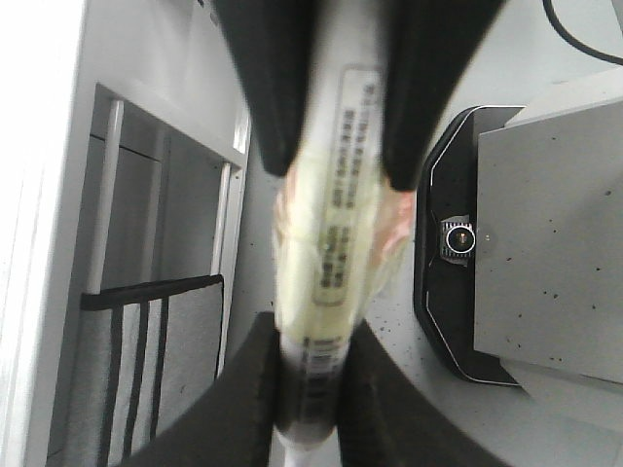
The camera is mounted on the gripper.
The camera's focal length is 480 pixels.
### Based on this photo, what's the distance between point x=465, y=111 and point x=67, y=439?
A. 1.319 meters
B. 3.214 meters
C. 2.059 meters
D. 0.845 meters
D. 0.845 meters

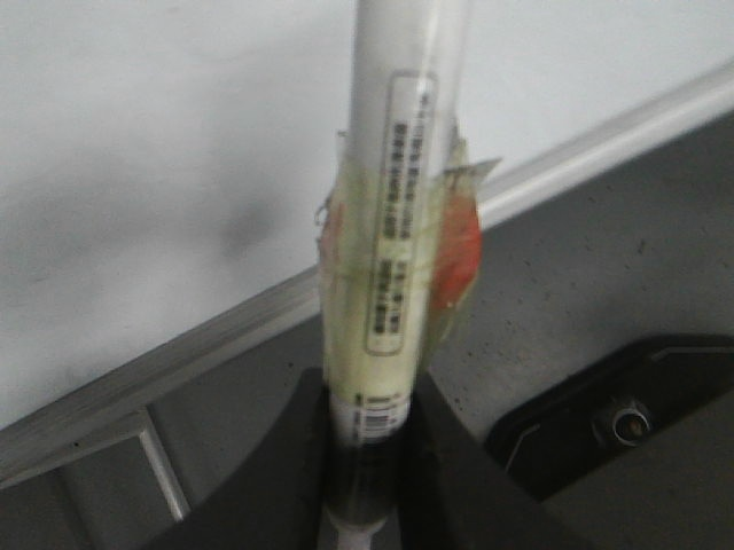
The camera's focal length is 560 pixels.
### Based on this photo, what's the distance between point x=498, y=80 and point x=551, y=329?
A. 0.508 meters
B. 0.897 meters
B. 0.897 meters

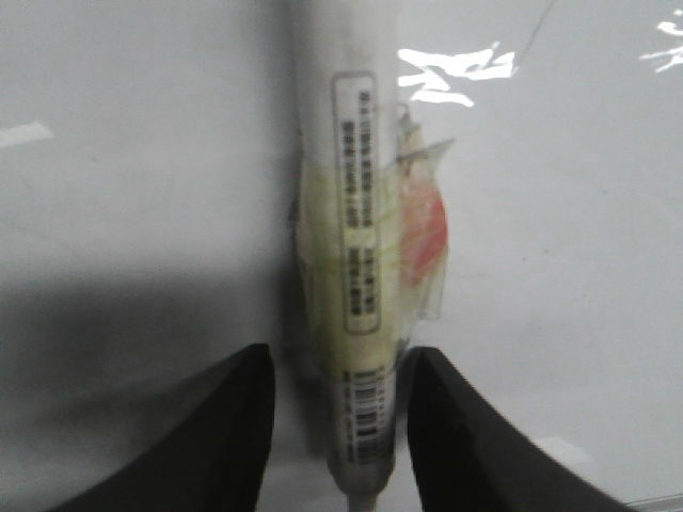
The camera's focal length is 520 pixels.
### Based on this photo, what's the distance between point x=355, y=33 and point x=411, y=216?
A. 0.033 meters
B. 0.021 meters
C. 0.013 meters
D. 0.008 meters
A. 0.033 meters

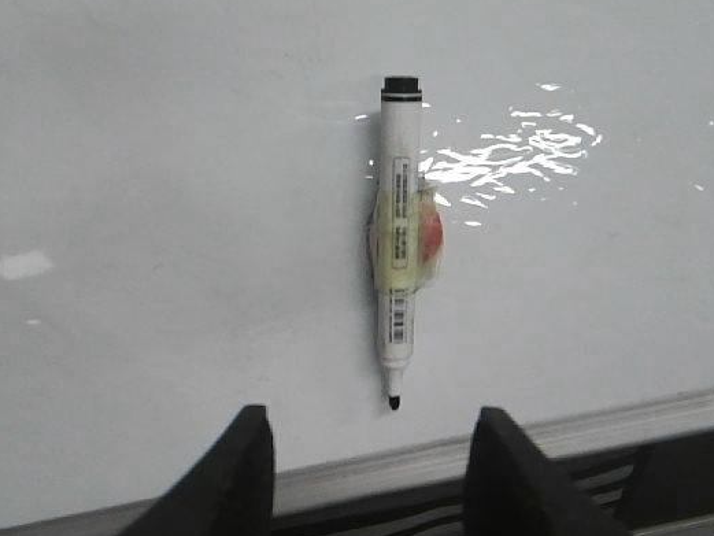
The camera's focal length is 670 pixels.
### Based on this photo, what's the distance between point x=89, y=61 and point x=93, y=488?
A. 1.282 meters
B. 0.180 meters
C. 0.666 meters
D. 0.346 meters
B. 0.180 meters

